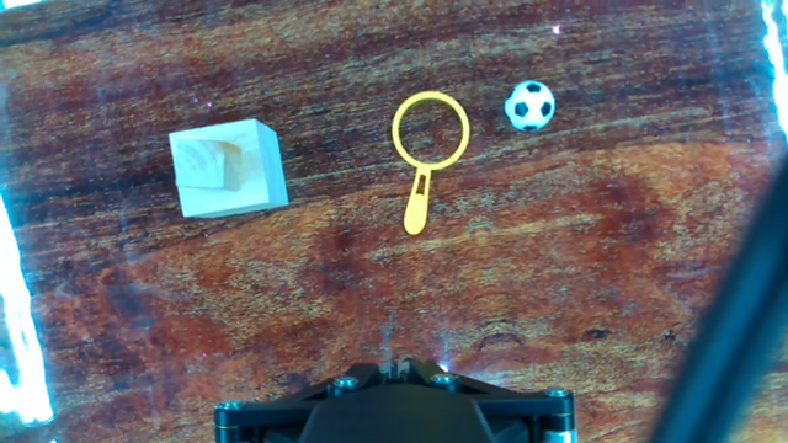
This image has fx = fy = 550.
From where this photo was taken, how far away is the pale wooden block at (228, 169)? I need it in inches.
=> 13.7 in.
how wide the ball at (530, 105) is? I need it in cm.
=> 3.5 cm or so.
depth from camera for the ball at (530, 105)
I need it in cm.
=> Its depth is about 38.7 cm.
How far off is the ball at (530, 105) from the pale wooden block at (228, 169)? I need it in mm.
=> Approximately 207 mm.
